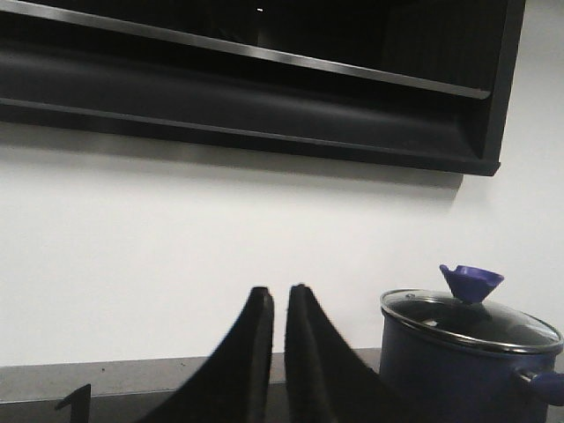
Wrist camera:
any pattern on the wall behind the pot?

No, plain white and smooth.

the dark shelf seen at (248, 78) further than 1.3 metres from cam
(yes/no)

No

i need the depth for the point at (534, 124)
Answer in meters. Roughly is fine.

About 0.78 metres

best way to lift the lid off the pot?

Grip the knob on top and lift straight up.

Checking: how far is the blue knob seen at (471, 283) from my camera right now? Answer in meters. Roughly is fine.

About 0.42 metres

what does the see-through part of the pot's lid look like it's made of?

It looks like clear glass with a metal rim.

